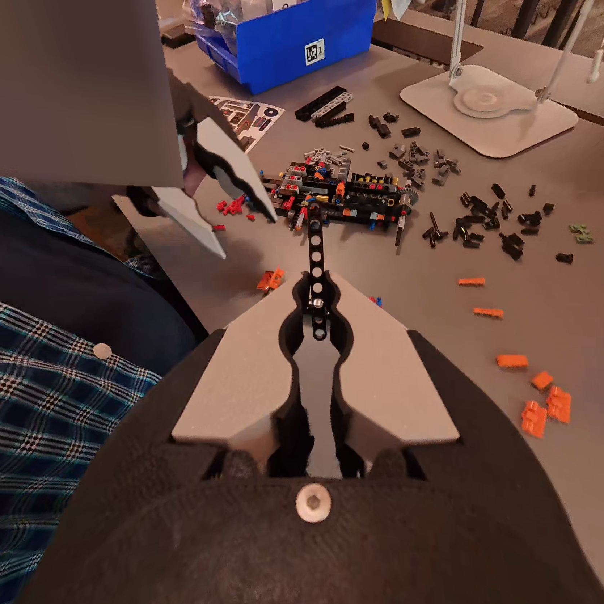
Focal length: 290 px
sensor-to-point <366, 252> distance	12.9 inches
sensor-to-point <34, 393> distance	6.8 inches
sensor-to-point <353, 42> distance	21.6 inches
